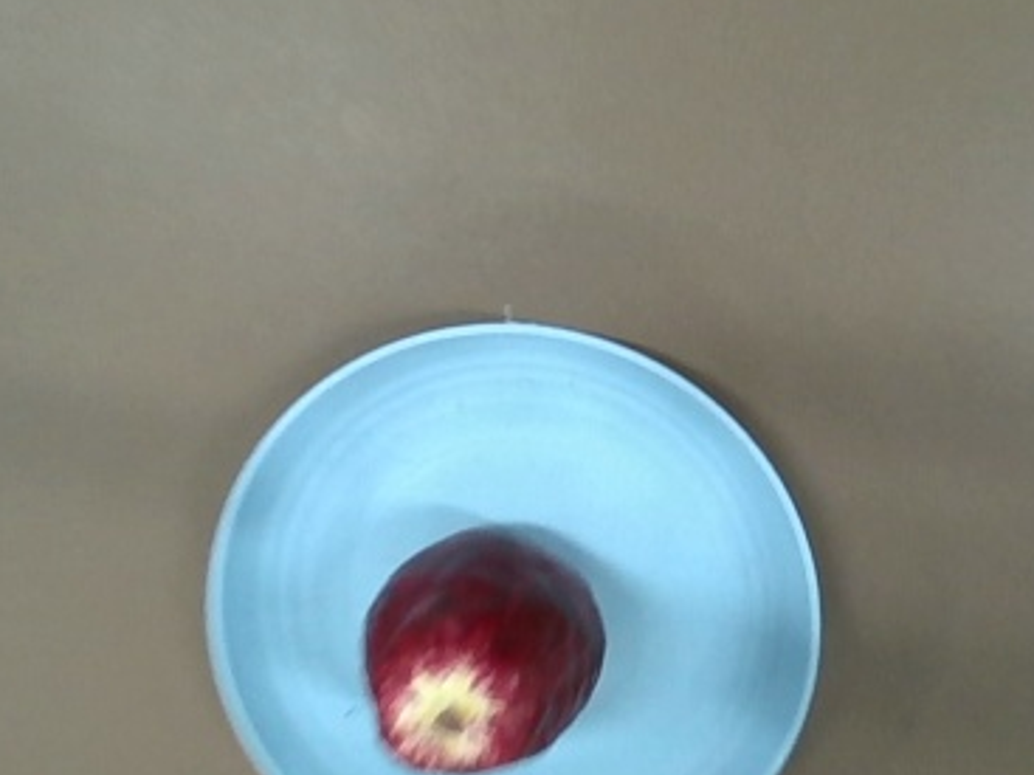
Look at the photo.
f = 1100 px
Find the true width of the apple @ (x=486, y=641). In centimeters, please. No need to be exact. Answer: Around 7 centimeters across.
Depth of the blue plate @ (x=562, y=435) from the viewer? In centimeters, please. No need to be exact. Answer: 36 centimeters or so.
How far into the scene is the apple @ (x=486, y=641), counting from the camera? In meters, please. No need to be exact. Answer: 0.30 meters.
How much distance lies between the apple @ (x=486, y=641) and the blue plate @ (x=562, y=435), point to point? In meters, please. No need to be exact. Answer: Around 0.09 meters, point to point.
